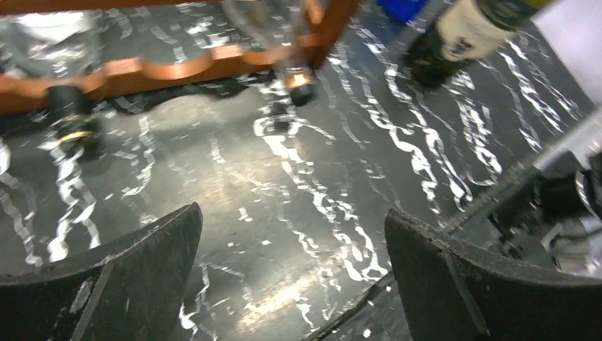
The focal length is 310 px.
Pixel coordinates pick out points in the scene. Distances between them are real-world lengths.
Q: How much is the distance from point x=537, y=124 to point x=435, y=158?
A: 21.1 cm
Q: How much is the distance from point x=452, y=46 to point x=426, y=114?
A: 8.8 cm
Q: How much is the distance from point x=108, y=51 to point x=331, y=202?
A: 28.2 cm
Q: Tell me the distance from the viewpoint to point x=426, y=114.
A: 41.4 cm
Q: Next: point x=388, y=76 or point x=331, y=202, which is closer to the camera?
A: Point x=331, y=202
